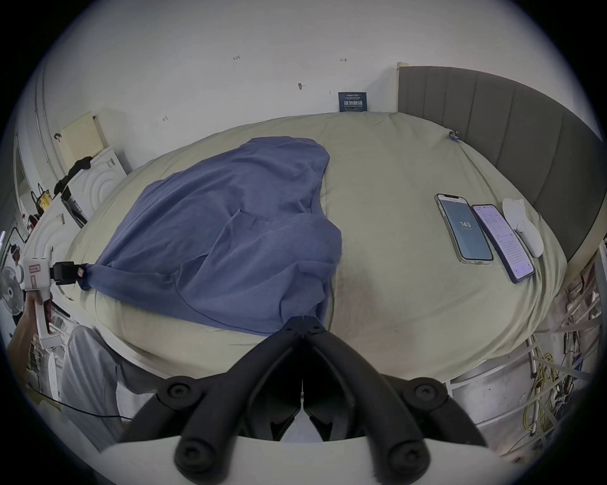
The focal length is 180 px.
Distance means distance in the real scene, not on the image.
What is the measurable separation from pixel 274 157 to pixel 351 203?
0.219m

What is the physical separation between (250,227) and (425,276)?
23.9cm

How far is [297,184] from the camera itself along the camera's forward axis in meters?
0.313

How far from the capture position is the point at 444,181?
11.18 inches

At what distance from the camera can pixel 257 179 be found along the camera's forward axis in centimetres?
33.5

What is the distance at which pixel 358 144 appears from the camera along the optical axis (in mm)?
420

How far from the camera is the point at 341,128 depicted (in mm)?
532

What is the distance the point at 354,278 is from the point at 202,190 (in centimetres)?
32.7

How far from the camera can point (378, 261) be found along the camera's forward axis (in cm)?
20.3

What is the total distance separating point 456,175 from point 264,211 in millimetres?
416

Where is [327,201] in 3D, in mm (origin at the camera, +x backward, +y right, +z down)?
(-284, 39, -67)

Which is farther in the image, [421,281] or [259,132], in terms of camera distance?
[259,132]

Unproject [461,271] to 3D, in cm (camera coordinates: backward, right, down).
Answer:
(-17.0, 20.1, 3.6)

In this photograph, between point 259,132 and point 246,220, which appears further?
point 259,132

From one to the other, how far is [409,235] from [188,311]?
0.307 m

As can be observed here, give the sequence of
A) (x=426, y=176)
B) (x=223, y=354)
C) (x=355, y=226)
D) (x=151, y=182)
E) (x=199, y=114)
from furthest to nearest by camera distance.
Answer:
1. (x=199, y=114)
2. (x=151, y=182)
3. (x=426, y=176)
4. (x=355, y=226)
5. (x=223, y=354)

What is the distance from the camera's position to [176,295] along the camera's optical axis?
196 mm

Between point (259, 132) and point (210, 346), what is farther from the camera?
point (259, 132)

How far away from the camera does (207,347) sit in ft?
0.530

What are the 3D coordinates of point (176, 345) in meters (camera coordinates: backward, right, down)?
(-0.163, -0.158, 0.129)

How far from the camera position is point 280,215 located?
26.1 cm

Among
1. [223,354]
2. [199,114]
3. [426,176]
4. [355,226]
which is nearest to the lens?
[223,354]

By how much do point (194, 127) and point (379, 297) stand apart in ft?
4.631
